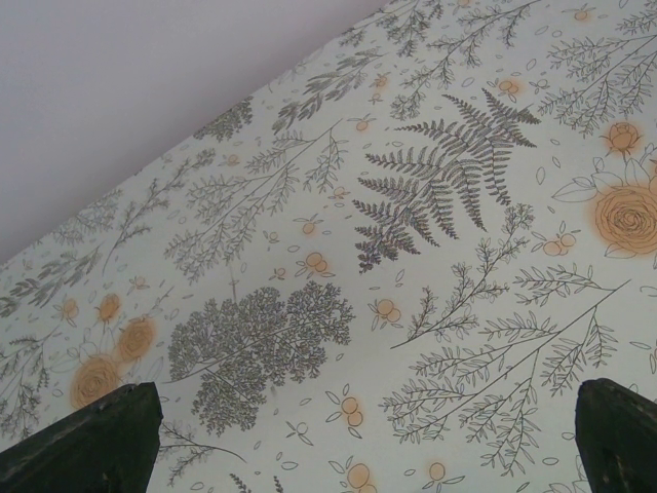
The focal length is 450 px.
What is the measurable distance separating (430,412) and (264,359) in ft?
0.354

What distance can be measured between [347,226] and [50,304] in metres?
0.246

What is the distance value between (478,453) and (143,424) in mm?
192

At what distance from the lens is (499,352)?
24.1 centimetres

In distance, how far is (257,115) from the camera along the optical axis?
369mm

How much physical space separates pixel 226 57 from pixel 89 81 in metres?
0.101

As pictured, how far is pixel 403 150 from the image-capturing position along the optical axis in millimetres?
311

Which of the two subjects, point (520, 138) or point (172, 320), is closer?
point (520, 138)

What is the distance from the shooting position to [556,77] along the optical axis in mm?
294

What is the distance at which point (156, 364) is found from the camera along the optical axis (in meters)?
0.310

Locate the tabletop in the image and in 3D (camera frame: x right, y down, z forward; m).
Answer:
(496, 308), at (0.097, 0.036, 0.250)

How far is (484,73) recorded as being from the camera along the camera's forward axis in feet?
1.030

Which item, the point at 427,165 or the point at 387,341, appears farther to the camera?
the point at 427,165

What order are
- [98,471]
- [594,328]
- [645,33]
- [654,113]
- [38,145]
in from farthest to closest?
[38,145], [645,33], [654,113], [594,328], [98,471]

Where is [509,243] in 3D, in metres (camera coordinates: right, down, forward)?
(0.110, -0.002, 0.262)

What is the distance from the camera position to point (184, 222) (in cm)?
35.0

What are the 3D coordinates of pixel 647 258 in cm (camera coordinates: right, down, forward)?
(17.7, 0.7, 23.4)

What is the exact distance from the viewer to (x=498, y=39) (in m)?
0.322
